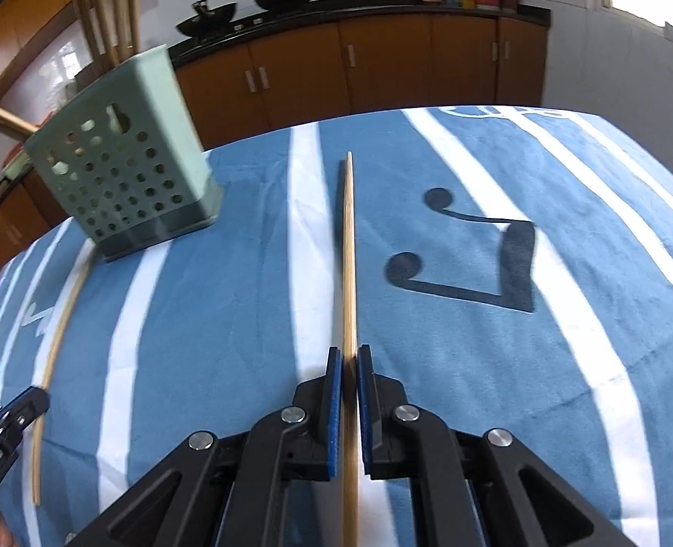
Checking the surface at column 321, row 176 against the surface at column 469, row 50, the one with less depth is the surface at column 321, row 176.
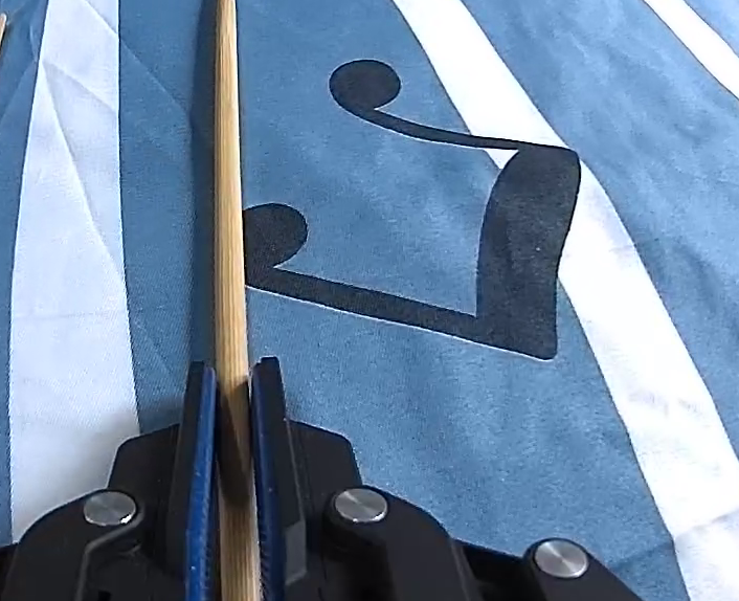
Checking the surface at column 572, row 563 against the surface at column 428, row 319, the one with less depth is the surface at column 572, row 563.
